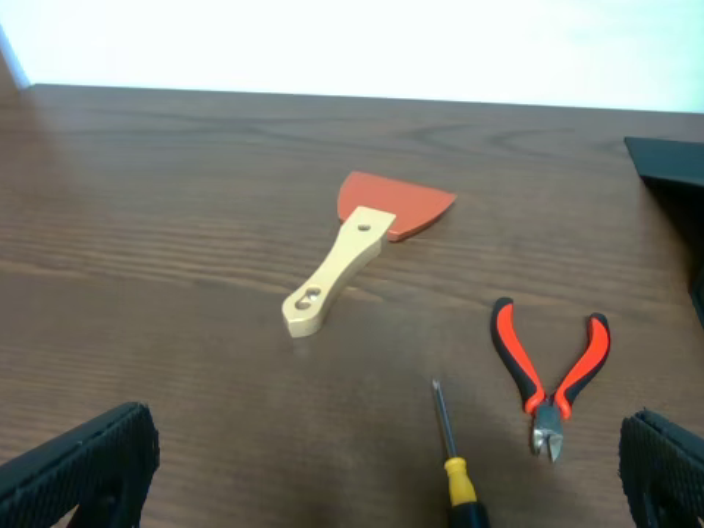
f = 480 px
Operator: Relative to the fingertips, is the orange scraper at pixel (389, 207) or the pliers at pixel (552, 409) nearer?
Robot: the pliers
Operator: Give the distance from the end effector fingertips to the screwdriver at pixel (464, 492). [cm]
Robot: approximately 14.6 cm
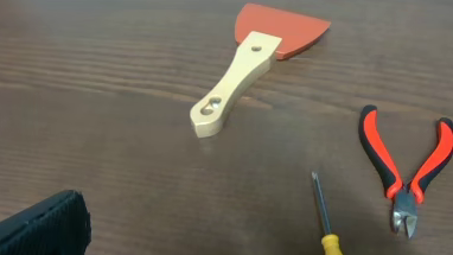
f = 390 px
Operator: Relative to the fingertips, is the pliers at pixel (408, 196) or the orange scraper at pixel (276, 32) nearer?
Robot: the pliers
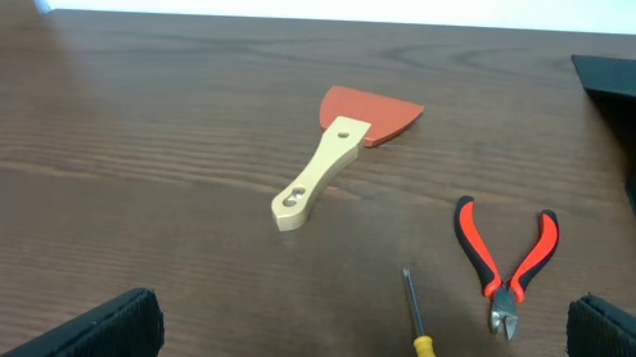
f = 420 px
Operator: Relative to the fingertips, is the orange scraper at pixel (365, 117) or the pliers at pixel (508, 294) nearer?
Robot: the pliers
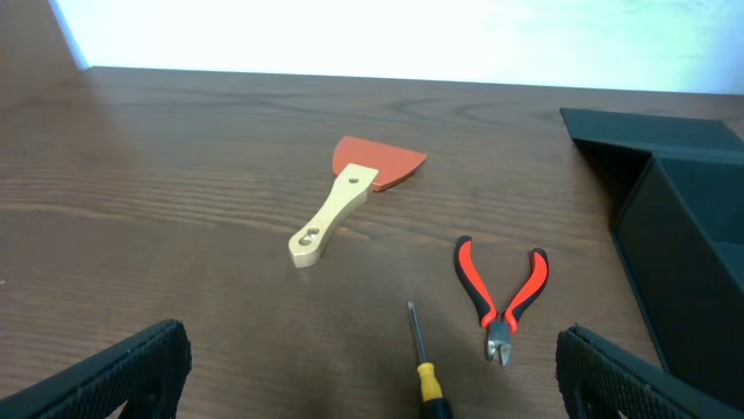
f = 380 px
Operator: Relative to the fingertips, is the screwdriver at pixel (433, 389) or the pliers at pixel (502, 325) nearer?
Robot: the screwdriver
